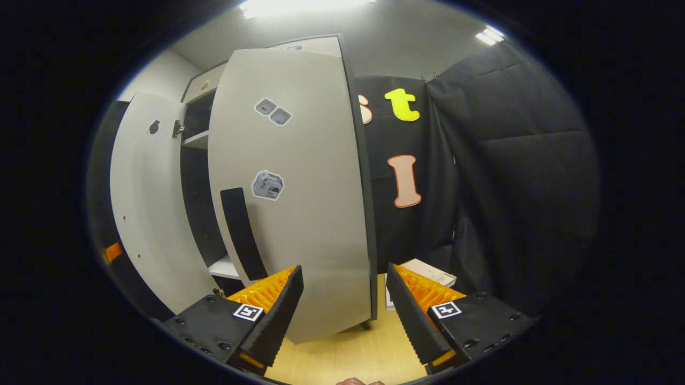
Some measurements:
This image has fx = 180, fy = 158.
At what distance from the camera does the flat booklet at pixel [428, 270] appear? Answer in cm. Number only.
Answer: 56.0
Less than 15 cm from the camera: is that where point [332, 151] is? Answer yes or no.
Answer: No.
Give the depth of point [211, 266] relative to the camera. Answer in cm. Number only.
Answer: 37.6
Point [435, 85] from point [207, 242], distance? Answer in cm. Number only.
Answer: 143.2
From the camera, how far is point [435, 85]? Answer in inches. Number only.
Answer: 28.5
